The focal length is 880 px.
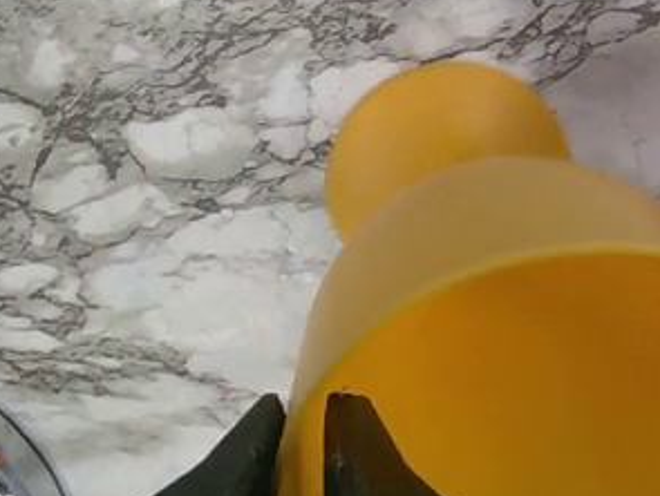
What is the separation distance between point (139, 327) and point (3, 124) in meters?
0.078

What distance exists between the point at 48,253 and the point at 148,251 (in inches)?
1.33

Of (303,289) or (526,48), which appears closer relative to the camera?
(526,48)

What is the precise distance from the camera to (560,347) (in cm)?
18.4

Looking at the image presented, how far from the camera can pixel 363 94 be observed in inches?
10.49

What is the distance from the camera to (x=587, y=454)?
17.2cm

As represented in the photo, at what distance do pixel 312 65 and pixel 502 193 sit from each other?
14.4 centimetres

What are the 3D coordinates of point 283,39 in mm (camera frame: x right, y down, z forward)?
(-14, -61, 263)

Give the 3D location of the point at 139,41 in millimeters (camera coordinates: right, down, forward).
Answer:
(-57, -61, 267)

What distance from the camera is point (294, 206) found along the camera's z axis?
279 millimetres

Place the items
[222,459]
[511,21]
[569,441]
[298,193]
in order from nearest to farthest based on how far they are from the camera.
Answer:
[222,459] < [569,441] < [511,21] < [298,193]

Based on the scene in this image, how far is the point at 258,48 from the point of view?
26.5cm

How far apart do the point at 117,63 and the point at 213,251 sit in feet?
0.212

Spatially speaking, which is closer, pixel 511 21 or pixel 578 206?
pixel 578 206

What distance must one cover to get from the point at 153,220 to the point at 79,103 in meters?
0.042

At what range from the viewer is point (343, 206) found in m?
0.270

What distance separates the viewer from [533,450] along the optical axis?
0.585 feet

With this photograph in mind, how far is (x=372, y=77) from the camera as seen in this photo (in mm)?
265

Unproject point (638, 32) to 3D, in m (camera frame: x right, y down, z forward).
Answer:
(0.089, -0.062, 0.255)

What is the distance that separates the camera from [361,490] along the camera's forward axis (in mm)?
96

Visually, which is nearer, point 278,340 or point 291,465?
point 291,465

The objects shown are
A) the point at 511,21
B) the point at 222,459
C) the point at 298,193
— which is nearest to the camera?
the point at 222,459
